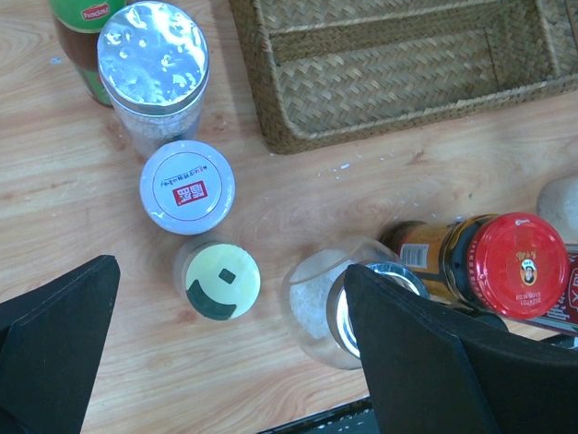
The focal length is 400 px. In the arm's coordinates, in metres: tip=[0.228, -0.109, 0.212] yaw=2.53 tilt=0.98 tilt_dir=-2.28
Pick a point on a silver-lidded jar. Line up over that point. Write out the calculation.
Silver-lidded jar: pixel (151, 46)
Where the gripper would land: (210, 261)
Offset right in the picture ≈ -0.036 m
Offset up in the picture ≈ 0.108 m
Picture right, in the arm's axes = (cos(yaw), sin(yaw)) = (cos(2.53), sin(2.53)) = (-0.819, 0.574)
Picture up, in the arm's axes = (-sin(yaw), cos(yaw)) = (-0.574, -0.819)
Move = offset right × picture right + offset up × picture up = -0.036 × (-0.819, 0.574) + 0.108 × (-0.574, -0.819) = (-0.033, -0.109) m
New position = tip + move = (0.228, -0.109) + (-0.033, -0.109) = (0.195, -0.218) m
Distance to move = √((-0.033)² + (-0.109)²) = 0.114 m
Already lined up (within 0.02 m)? 0.114 ≥ 0.02, so no
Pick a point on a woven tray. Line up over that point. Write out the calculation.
Woven tray: pixel (374, 62)
Where the gripper would land: (210, 261)
Offset right in the picture ≈ 0.161 m
Offset up in the picture ≈ 0.190 m
Picture right, in the arm's axes = (cos(yaw), sin(yaw)) = (cos(2.53), sin(2.53)) = (-0.819, 0.574)
Picture up, in the arm's axes = (-sin(yaw), cos(yaw)) = (-0.574, -0.819)
Move = offset right × picture right + offset up × picture up = 0.161 × (-0.819, 0.574) + 0.190 × (-0.574, -0.819) = (-0.241, -0.063) m
New position = tip + move = (0.228, -0.109) + (-0.241, -0.063) = (-0.013, -0.172) m
Distance to move = √((-0.241)² + (-0.063)²) = 0.249 m
Already lined up (within 0.02 m)? 0.249 ≥ 0.02, so no
